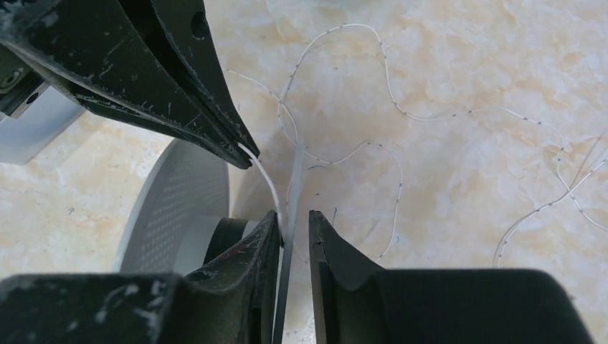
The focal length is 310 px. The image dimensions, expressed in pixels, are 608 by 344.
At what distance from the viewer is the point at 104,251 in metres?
0.315

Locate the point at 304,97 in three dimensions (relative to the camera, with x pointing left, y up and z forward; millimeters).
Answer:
(0, 82, 328)

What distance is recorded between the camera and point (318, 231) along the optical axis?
11.4 centimetres

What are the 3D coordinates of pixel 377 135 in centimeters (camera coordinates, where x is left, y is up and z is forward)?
(-7.6, 4.0, 32.1)

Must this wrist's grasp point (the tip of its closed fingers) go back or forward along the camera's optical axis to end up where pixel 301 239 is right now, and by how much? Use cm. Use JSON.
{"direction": "forward", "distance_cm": 16.2}

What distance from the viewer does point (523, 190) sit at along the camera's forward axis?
0.310 meters

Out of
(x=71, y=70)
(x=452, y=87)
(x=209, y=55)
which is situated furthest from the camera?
(x=452, y=87)

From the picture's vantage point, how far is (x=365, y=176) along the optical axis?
316 millimetres

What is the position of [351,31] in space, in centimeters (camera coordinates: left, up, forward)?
(-5.2, 15.5, 33.5)

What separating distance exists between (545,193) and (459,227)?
95 millimetres

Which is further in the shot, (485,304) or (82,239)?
(82,239)

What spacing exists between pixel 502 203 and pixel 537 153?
64 mm

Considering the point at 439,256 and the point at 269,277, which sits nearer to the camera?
the point at 269,277

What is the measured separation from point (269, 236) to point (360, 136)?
22.7 cm

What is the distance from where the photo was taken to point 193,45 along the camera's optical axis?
10.1 cm

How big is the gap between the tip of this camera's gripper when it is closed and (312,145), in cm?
18.0

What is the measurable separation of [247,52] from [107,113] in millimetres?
226

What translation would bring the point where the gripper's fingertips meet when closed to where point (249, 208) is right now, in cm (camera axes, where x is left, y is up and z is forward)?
(5.1, -1.5, 16.7)

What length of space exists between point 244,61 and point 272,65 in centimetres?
3.2

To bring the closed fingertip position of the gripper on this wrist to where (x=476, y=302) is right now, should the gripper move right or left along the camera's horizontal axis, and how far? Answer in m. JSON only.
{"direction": "right", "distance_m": 0.022}

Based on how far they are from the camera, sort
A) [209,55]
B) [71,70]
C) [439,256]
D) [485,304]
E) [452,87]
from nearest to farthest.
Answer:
[485,304], [71,70], [209,55], [439,256], [452,87]

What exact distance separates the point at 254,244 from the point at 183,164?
9.0cm

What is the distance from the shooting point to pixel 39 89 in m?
0.119

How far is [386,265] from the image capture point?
0.305 meters

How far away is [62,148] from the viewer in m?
0.329

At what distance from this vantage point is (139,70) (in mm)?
87

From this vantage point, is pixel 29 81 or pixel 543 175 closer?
pixel 29 81
